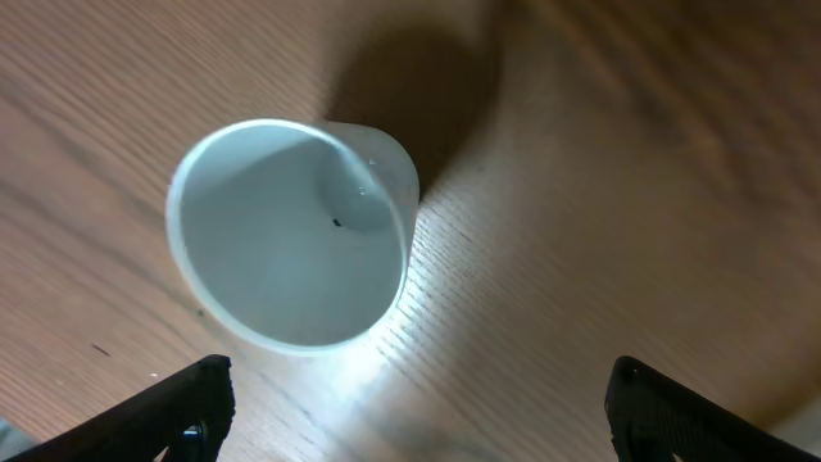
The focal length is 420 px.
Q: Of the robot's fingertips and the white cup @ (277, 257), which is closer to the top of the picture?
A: the white cup @ (277, 257)
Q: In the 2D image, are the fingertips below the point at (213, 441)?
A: no
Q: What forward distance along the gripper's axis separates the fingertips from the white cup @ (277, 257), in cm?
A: approx. 6.4 cm
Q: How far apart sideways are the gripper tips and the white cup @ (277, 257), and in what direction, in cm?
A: left by 5.0 cm
